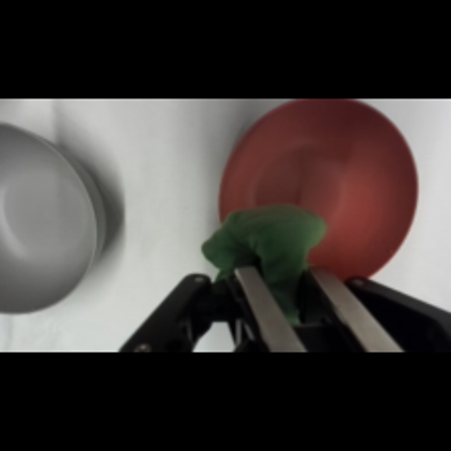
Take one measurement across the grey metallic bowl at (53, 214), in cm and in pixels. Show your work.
True size ≈ 16.1 cm
Edges: (52, 147), (52, 305)
Size in the image = 305 − 147 = 158 px
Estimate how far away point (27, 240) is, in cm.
27.9
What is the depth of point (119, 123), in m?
0.256
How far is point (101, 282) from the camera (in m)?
0.294
